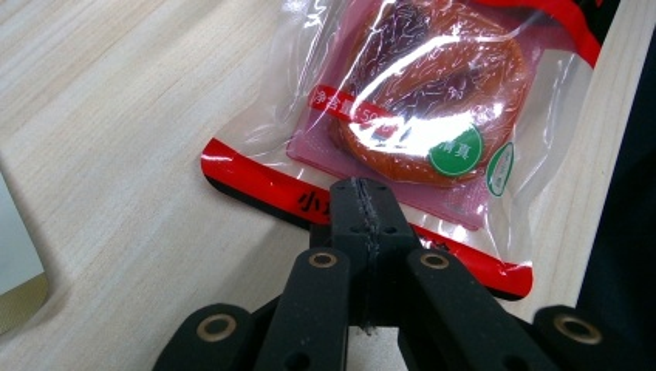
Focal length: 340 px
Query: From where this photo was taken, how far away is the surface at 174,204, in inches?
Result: The camera is 4.2 in from the surface at 174,204.
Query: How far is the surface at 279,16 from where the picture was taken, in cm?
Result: About 13.4 cm.
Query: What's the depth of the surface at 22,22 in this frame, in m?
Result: Close to 0.114 m.
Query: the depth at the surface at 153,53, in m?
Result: 0.120 m.
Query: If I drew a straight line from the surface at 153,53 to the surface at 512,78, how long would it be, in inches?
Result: I'd say 4.8 in.
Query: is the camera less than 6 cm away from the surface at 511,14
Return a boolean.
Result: False
